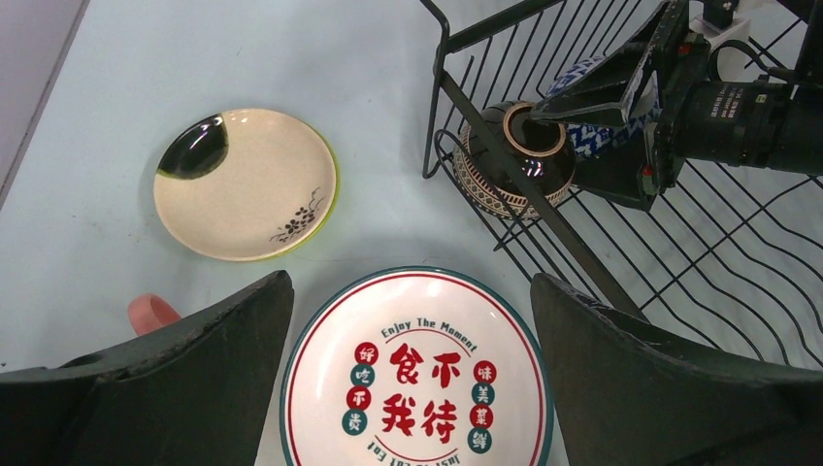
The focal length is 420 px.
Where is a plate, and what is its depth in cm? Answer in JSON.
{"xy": [417, 388], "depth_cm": 32.2}
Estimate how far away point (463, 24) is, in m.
0.493
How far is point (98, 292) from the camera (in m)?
0.339
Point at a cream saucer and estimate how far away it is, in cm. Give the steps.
Position in the image: (246, 183)
Edges: (153, 185), (339, 185)
Apparent span = 339 - 153 = 186 px
True span ≈ 15.6 cm
Distance = focal length · true span / apparent span = 420 · 15.6 / 186 = 35.2 cm
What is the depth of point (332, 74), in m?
0.447
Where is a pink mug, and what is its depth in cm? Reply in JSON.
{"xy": [150, 313], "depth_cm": 25.6}
